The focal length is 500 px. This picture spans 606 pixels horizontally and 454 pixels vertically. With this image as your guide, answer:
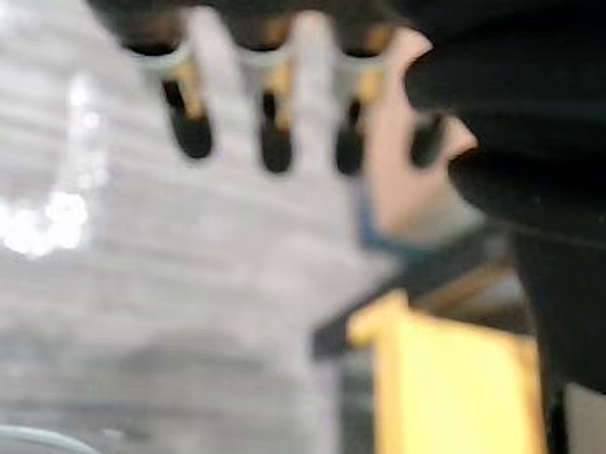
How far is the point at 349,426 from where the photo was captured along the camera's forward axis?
56.3 cm

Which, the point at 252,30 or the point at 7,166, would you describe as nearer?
the point at 252,30

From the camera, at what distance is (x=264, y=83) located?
139 millimetres

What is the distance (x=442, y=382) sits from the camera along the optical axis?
433 mm

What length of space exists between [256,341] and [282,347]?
0.110 ft

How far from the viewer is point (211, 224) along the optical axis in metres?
0.602

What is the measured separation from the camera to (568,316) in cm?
6.4

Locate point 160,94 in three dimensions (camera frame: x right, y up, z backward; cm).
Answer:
(-3.9, 3.6, -13.7)

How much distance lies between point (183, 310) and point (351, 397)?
22.6cm

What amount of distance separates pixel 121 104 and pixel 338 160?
1.736 ft

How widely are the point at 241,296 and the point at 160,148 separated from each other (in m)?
0.213

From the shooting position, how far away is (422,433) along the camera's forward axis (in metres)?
0.406

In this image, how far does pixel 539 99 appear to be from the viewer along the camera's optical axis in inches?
2.16

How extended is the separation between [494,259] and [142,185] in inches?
15.88

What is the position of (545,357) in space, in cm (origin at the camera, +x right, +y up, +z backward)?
(3.5, -1.9, -7.1)

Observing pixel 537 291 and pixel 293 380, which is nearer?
pixel 537 291

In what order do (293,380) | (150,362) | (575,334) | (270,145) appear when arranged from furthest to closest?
(293,380), (150,362), (270,145), (575,334)

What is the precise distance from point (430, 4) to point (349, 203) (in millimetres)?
657

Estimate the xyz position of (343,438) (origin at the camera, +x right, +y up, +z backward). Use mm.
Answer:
(46, -246, -552)

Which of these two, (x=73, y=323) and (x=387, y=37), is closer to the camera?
(x=387, y=37)

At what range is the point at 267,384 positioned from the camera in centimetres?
53.9

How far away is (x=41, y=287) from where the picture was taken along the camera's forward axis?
0.484m

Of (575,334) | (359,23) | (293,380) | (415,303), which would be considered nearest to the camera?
(575,334)
